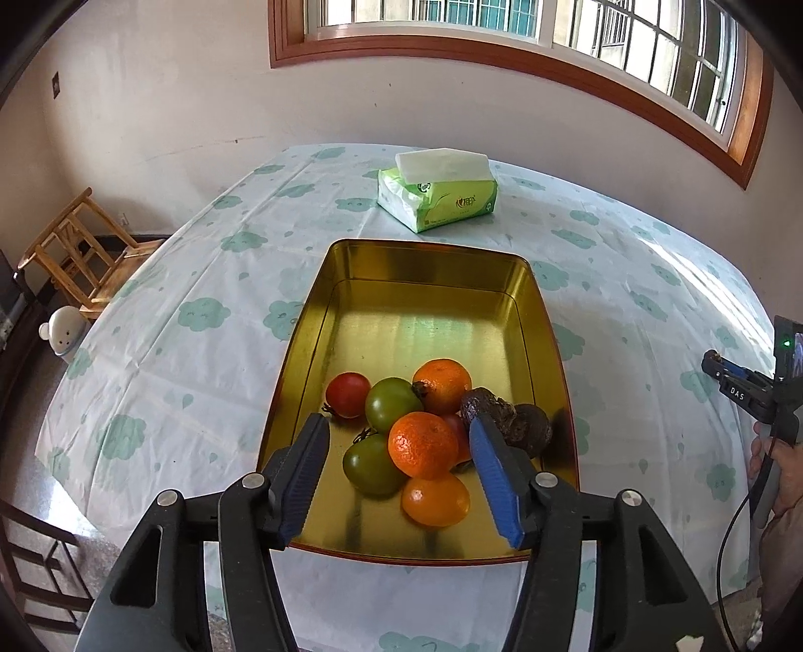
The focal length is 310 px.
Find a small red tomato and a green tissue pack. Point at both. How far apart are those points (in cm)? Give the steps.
Small red tomato: pixel (347, 392), depth: about 19.4 cm
Green tissue pack: pixel (430, 188), depth: about 32.2 cm
Gap across the image: about 21.9 cm
Depth gap = 32.2 - 19.4 = 12.8 cm
Distance = sqrt(gap across the image^2 + depth gap^2) = sqrt(21.9^2 + 12.8^2) = 25.4 cm
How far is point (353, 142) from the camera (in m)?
0.768
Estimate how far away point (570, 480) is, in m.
0.144
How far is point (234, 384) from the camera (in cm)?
22.2
